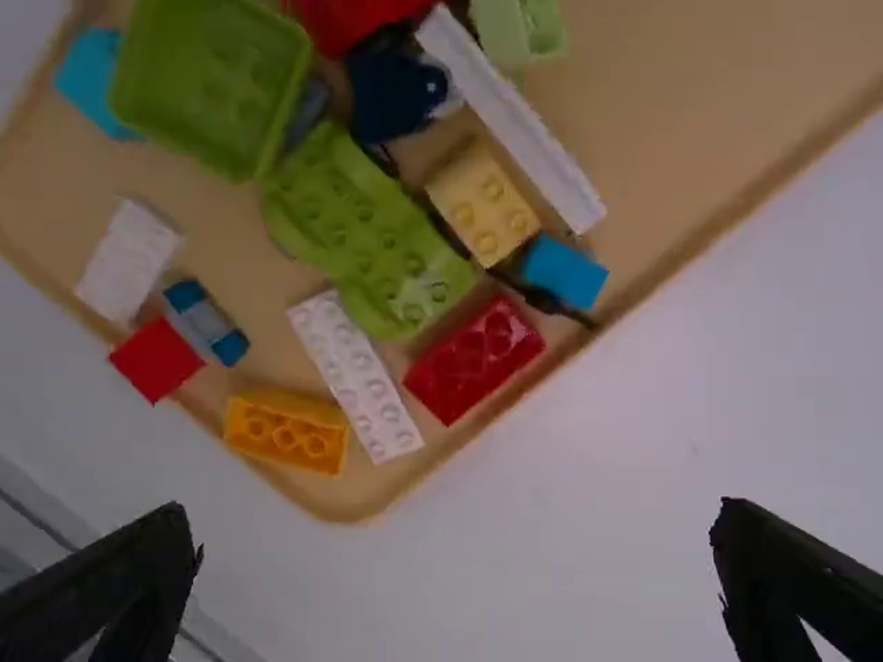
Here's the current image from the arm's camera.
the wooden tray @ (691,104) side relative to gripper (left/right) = Right.
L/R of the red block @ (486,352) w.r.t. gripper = Right.
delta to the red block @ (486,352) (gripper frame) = Right 1 centimetre, down 5 centimetres and forward 15 centimetres.
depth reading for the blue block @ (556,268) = 23 centimetres.
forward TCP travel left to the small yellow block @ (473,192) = 17 centimetres.
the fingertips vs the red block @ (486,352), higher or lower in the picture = Lower.
